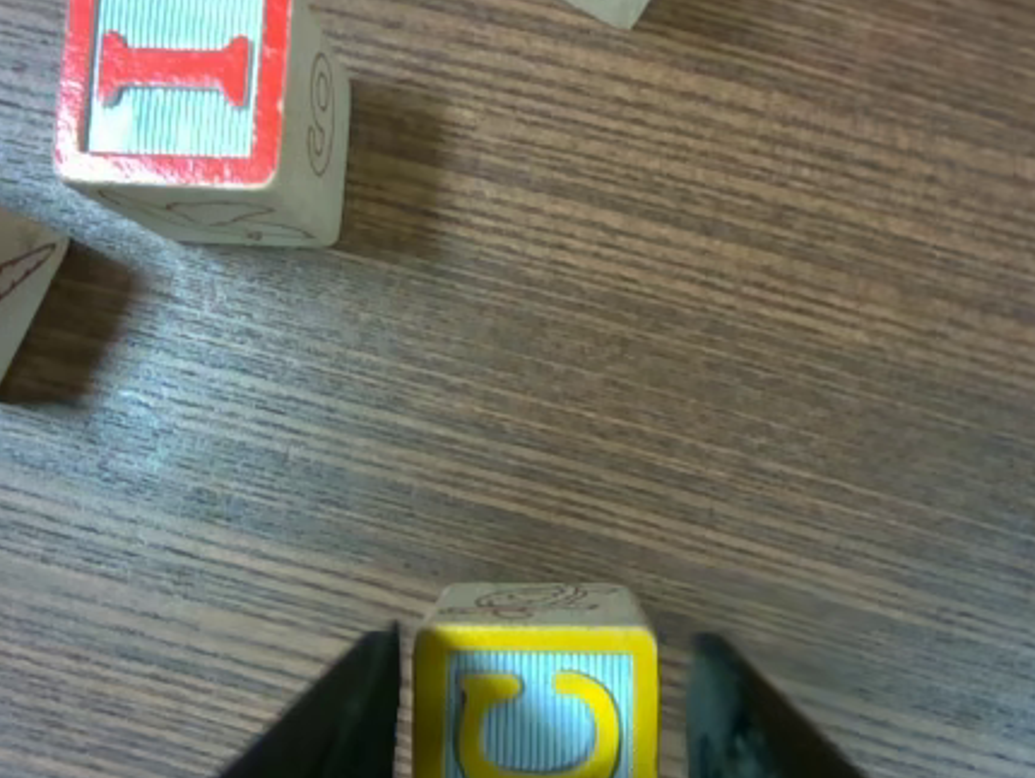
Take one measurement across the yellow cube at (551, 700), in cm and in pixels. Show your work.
True size ≈ 2.8 cm
Edge pixels: (415, 700), (658, 700)
Apparent size = 658 - 415 = 243 px
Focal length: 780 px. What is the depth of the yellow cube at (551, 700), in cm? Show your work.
Distance = focal length * true size / apparent size = 780 * 2.8 / 243 = 9.0 cm
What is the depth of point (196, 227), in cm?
11.9
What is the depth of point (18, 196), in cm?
13.0
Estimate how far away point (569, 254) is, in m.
0.128
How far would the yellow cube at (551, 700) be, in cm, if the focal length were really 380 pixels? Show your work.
Distance = focal length * true size / apparent size = 380 * 2.8 / 243 = 4.4 cm
